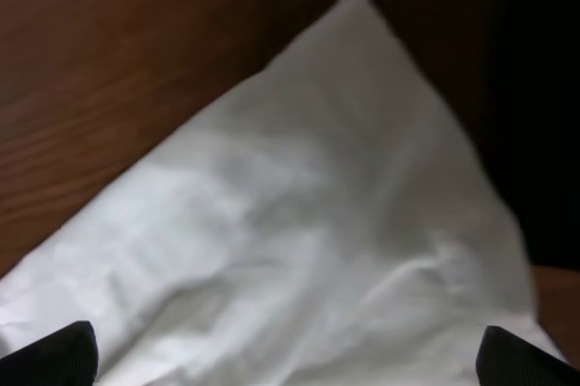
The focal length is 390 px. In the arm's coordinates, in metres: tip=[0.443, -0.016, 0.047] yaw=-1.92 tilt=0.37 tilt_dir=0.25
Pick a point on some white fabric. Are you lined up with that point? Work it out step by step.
White fabric: at (291, 275)
Spot straight below the gripper: (317, 289)
Error right in the picture ≈ -0.010 m
Error up in the picture ≈ 0.005 m
Picture right, in the arm's axes = (cos(yaw), sin(yaw)) = (cos(-1.92), sin(-1.92)) = (-0.342, -0.940)
Picture up, in the arm's axes = (-sin(yaw), cos(yaw)) = (0.940, -0.342)
Move = error right × picture right + error up × picture up = -0.010 × (-0.342, -0.940) + 0.005 × (0.940, -0.342) = (0.008, 0.008) m
New position = tip + move = (0.443, -0.016) + (0.008, 0.008) = (0.451, -0.008) m
Distance to move = √(0.008² + 0.008²) = 0.011 m
Lined up (within 0.02 m)? 0.011 < 0.02, so yes
